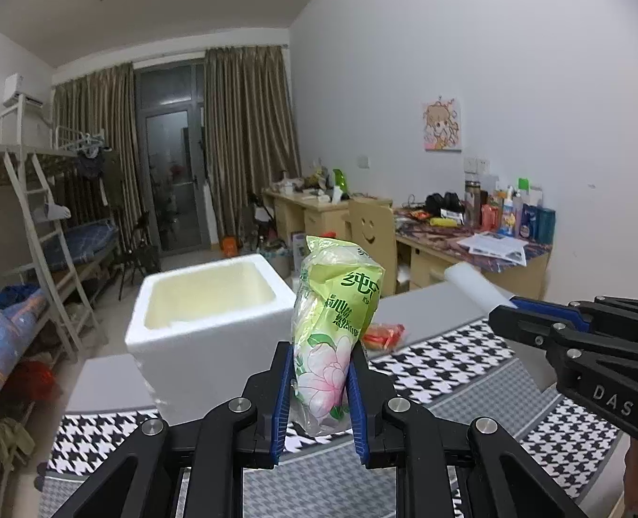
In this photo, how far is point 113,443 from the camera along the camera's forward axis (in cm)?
24.8

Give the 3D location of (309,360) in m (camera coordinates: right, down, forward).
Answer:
(-0.003, 0.035, 0.096)

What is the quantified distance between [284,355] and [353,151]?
2560 millimetres

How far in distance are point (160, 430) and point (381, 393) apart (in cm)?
6.8

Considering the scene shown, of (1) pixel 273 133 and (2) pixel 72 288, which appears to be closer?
(2) pixel 72 288

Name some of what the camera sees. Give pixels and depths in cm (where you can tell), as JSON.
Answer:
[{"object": "green plastic tissue pack", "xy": [335, 304], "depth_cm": 10.8}, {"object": "white foam box", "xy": [212, 314]}]

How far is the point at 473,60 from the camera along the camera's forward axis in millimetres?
1083

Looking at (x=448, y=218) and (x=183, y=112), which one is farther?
(x=183, y=112)

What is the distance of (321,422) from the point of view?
3.50 inches

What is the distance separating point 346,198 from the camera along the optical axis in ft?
7.015

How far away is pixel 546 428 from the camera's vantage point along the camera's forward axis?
0.767 feet

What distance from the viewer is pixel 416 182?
1.771 m

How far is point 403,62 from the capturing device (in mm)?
1558

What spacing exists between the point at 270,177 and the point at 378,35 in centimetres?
237.5

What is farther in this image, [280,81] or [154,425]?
[280,81]

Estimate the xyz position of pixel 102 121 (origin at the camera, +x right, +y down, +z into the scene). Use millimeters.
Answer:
(-2681, -1761, 2583)

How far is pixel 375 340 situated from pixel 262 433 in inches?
15.56

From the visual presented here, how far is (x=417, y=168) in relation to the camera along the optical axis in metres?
1.740
